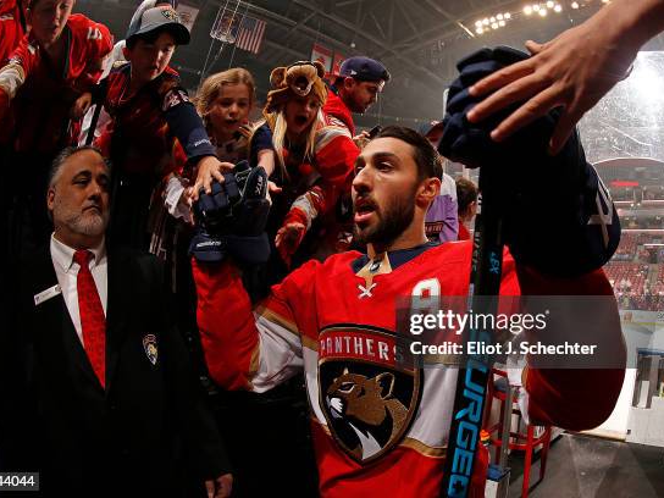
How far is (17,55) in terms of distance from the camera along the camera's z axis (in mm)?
1658

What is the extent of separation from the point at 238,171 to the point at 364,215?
1.29ft

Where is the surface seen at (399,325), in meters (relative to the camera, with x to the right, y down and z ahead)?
(0.18, 0.20, 1.45)

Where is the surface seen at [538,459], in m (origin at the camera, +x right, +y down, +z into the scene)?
(1.84, 1.87, 4.84)

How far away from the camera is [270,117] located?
94.8 inches

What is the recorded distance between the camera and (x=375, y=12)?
7008 mm

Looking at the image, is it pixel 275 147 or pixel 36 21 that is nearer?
pixel 36 21

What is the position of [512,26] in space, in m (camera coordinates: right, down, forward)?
(2.33, -2.88, 7.05)

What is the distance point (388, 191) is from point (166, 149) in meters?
1.01

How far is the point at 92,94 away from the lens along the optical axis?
6.46 ft

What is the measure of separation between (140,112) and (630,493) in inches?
163

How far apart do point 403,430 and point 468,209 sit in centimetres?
260

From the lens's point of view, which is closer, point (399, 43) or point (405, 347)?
point (405, 347)

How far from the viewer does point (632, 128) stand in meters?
5.72

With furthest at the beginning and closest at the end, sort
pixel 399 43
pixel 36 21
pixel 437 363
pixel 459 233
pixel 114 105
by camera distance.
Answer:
pixel 399 43, pixel 459 233, pixel 114 105, pixel 36 21, pixel 437 363

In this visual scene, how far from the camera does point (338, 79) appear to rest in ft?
10.6

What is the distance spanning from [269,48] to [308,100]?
14.9ft

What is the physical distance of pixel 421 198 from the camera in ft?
5.57

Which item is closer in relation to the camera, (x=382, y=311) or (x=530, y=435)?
(x=382, y=311)

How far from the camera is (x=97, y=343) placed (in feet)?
5.47

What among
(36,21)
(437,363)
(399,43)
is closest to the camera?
(437,363)

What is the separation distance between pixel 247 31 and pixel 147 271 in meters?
4.06

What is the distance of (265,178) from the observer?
1514 millimetres
